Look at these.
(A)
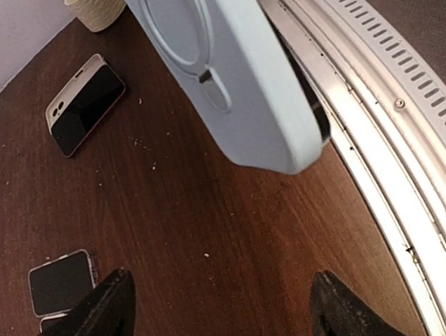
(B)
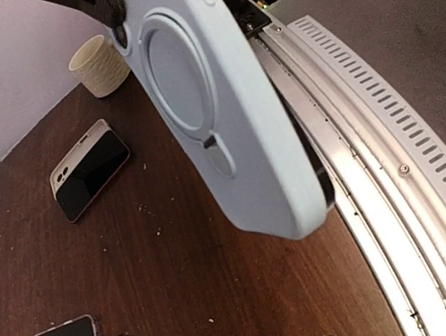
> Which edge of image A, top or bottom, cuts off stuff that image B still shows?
Top.
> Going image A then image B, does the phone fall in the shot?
Yes.
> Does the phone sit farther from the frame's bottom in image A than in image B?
Yes.
